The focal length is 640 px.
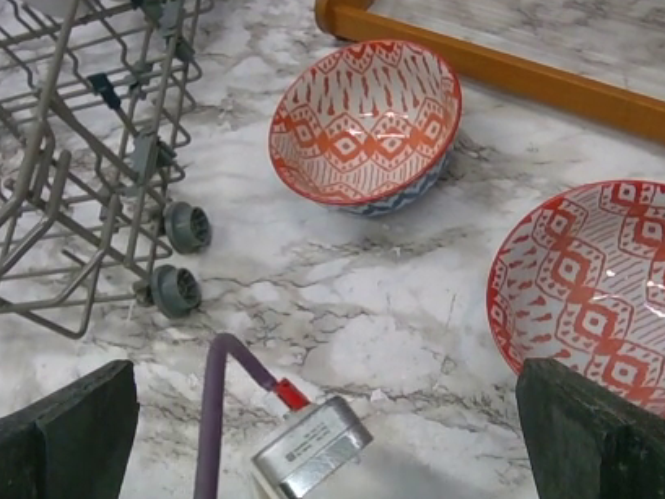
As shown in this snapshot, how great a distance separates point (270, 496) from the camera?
24.3 centimetres

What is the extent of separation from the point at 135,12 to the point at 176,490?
44.3 cm

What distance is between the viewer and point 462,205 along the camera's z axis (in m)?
0.39

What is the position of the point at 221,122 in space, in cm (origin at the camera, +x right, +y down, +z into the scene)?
(-8.5, -9.7, 50.4)

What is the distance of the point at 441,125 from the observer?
39.7cm

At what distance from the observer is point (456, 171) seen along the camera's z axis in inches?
16.06

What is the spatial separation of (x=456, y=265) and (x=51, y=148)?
225 millimetres

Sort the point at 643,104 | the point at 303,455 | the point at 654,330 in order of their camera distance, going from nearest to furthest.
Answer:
the point at 303,455 < the point at 654,330 < the point at 643,104

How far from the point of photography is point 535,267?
0.33 meters

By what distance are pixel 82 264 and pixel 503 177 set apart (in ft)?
0.97

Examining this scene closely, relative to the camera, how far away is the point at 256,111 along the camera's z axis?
0.50m

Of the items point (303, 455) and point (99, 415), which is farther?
point (303, 455)

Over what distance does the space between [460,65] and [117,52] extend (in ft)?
1.07

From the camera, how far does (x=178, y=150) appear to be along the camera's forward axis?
0.51 m

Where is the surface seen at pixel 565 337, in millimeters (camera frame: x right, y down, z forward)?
(120, 45, 322)

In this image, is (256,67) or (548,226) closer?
(548,226)

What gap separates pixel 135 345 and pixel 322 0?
27.5cm

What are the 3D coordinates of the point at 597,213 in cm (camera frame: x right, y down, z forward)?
(13.2, -1.8, 31.6)

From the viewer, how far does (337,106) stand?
1.404ft

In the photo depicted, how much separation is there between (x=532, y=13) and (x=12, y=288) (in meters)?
0.43

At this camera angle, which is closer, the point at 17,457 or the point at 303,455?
the point at 17,457

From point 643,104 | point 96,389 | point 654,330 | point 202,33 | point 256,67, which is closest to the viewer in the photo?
point 96,389

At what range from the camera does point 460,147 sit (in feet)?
1.36
